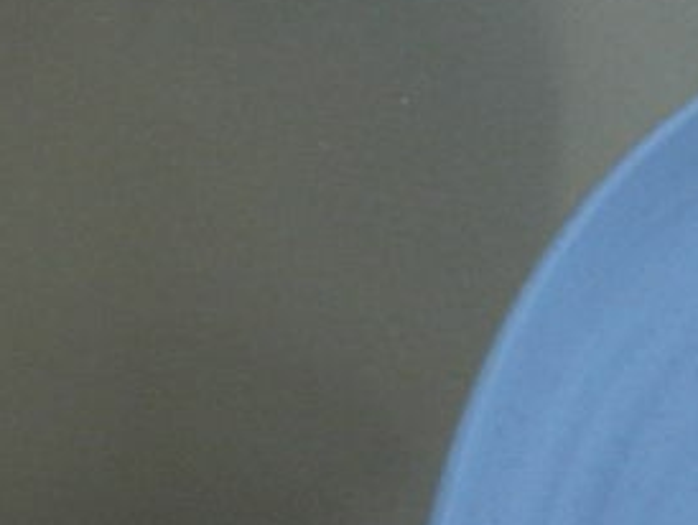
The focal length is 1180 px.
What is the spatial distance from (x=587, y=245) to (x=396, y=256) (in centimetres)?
11.5

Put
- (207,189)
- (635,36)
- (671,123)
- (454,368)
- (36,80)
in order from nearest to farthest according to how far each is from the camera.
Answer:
(671,123) < (36,80) < (207,189) < (454,368) < (635,36)

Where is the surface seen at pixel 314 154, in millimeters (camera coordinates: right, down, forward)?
(-9, -27, 295)

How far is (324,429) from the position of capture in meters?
0.299

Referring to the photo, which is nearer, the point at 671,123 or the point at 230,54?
the point at 671,123

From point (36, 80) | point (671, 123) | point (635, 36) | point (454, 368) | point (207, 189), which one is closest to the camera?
point (671, 123)

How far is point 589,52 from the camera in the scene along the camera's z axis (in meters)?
0.335

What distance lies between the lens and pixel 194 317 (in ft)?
0.924

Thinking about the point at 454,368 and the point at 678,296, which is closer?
the point at 678,296

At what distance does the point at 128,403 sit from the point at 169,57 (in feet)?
0.265

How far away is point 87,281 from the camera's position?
0.269 meters

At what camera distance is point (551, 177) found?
0.330m

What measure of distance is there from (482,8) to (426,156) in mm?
45

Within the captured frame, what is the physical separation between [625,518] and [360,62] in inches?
5.46

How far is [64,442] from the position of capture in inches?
10.54

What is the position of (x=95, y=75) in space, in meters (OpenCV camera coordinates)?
(-0.058, -0.043, 0.268)

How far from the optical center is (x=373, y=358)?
11.99 inches

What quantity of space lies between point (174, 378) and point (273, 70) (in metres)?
0.078

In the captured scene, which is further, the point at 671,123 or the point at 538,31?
the point at 538,31

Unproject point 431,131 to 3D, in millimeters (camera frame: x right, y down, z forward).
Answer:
(22, -35, 311)

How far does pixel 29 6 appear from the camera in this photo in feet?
0.853

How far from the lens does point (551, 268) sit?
191mm

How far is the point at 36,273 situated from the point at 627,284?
0.131 metres
